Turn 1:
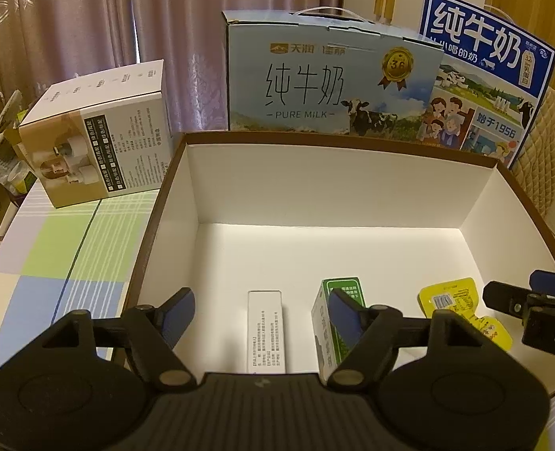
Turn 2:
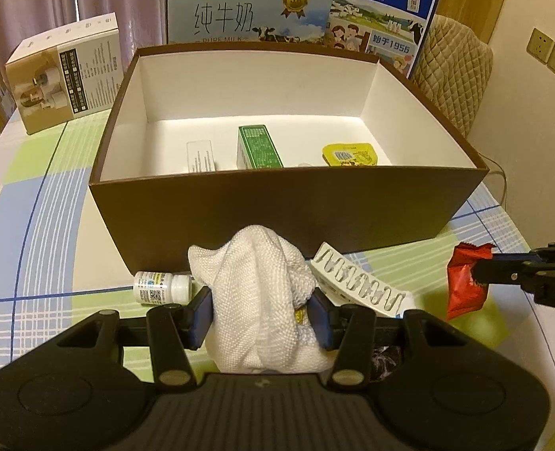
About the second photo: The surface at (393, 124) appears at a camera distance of 384 mm.
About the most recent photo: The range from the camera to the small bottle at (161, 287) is 223 mm.
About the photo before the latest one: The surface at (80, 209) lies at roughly 325 mm from the camera.
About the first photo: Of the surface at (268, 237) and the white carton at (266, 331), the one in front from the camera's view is the white carton at (266, 331).
